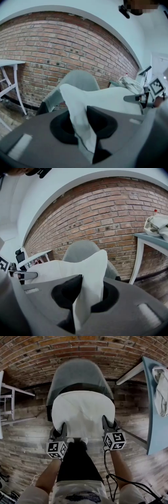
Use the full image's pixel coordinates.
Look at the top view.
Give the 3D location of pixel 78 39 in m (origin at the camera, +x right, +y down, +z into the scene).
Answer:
(-0.051, -0.489, 0.429)

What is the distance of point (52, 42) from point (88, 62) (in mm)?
468

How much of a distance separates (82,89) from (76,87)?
65 millimetres

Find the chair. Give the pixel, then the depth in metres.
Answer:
(78, 80), 0.400 metres

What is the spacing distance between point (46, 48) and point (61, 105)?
0.766 metres

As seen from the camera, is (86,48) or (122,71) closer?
(86,48)

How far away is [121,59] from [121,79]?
0.408m

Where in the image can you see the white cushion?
(82,115)

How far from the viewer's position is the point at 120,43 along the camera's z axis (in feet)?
1.916

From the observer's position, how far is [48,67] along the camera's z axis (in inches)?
17.49

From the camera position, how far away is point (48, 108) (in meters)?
0.203

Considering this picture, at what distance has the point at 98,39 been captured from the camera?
0.483 metres

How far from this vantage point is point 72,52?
0.466 m

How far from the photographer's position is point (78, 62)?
0.526 meters

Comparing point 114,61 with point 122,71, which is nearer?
point 114,61

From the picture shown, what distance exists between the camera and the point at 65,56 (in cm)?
46.1

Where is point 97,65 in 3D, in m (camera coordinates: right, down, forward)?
(0.184, -0.242, 0.614)

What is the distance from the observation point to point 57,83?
1.771ft

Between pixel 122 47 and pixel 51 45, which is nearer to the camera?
pixel 51 45
